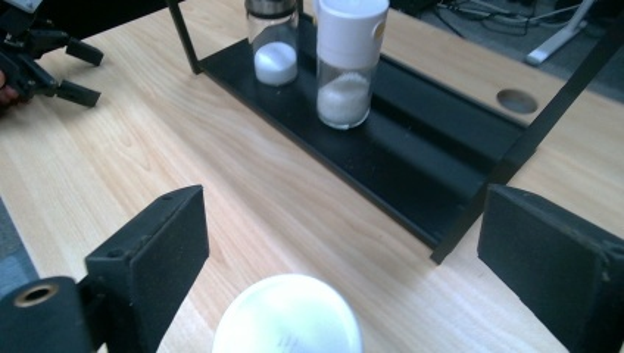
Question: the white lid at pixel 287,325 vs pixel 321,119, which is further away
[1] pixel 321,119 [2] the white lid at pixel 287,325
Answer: [1]

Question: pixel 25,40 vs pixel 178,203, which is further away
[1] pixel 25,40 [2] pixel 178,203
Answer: [1]

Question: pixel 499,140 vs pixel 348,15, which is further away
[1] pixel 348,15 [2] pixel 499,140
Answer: [2]

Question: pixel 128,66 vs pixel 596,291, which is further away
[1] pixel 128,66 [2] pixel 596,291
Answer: [1]

